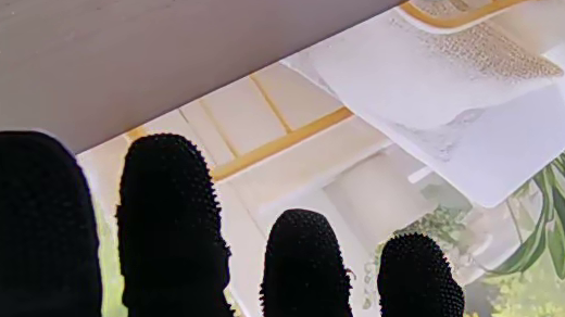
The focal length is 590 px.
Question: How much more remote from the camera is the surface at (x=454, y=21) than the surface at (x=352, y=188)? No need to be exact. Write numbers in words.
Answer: Eleven centimetres

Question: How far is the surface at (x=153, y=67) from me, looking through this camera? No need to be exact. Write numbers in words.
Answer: Thirty-nine centimetres

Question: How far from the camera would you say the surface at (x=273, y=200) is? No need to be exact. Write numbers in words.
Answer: Forty-nine centimetres

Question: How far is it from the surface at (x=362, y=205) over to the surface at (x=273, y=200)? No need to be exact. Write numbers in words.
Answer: Eight centimetres

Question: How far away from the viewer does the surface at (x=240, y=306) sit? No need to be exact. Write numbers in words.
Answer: Forty-four centimetres

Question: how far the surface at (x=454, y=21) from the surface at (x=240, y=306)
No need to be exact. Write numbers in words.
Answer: Thirty-seven centimetres

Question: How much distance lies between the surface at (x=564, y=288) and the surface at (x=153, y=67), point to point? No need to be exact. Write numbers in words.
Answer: Thirty-nine centimetres

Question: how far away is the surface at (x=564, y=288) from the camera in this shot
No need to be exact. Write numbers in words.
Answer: Fifty centimetres

